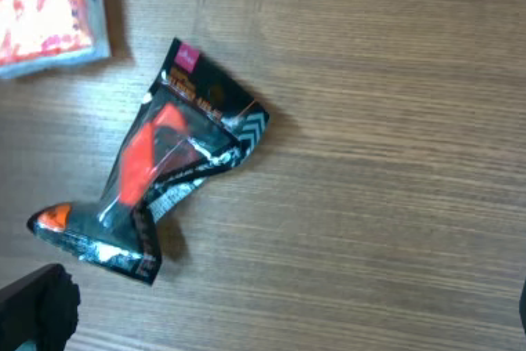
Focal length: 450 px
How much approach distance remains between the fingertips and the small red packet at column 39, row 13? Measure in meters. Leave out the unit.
0.187
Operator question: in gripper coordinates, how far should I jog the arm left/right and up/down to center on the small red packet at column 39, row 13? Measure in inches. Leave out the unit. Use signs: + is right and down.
(-5.8, -0.8)
